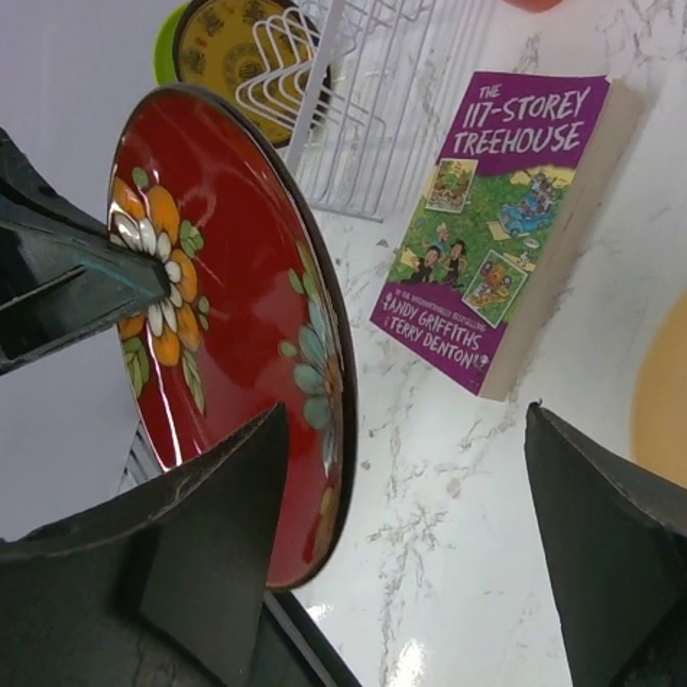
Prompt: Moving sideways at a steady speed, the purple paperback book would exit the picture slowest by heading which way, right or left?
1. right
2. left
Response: 2

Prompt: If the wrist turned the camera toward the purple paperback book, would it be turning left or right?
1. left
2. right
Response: 2

